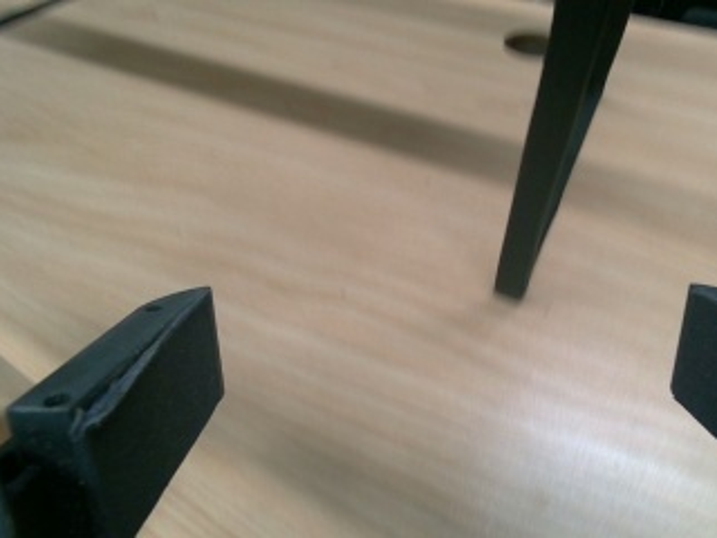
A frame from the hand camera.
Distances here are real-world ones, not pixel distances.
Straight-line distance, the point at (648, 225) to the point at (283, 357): 21.3 cm.
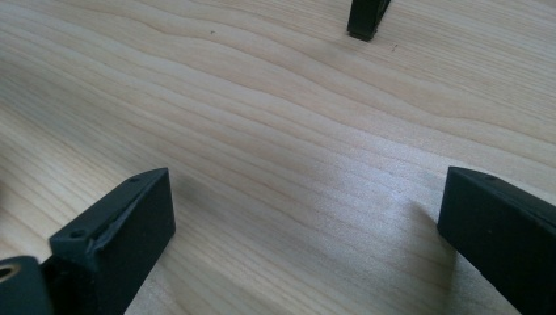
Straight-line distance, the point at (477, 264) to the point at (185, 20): 13.2 cm.
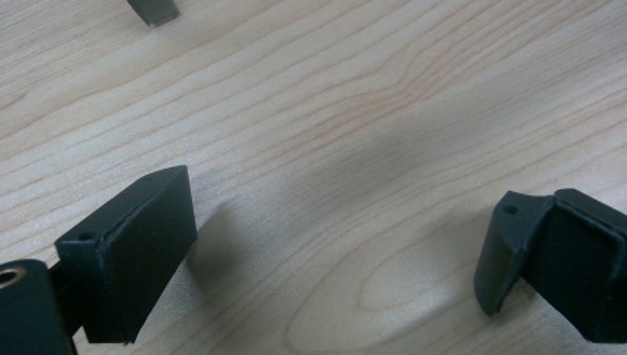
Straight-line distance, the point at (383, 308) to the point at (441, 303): 1.8 cm.
